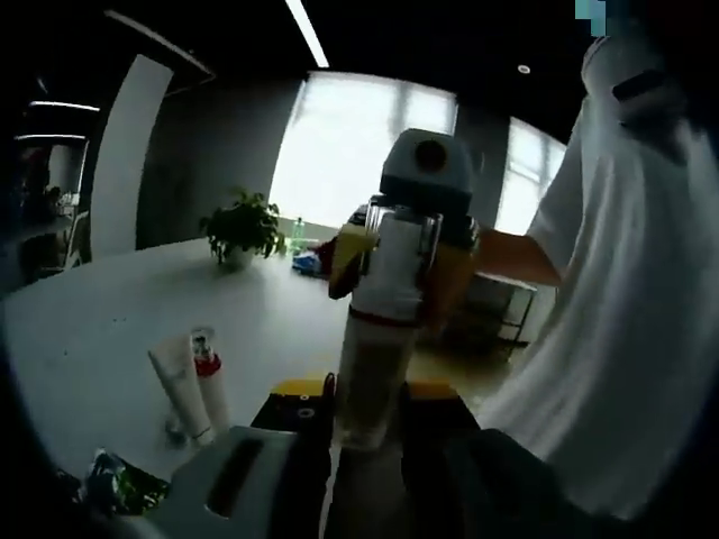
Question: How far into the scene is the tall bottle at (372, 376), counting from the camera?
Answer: around 9.6 centimeters

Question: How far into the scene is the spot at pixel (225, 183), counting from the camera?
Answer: around 233.9 centimeters

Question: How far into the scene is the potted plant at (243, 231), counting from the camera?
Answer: around 88.1 centimeters

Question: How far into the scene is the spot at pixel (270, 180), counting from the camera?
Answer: around 233.8 centimeters

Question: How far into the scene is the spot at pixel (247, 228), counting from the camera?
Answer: around 88.4 centimeters

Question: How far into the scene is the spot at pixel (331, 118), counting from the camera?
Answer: around 219.6 centimeters

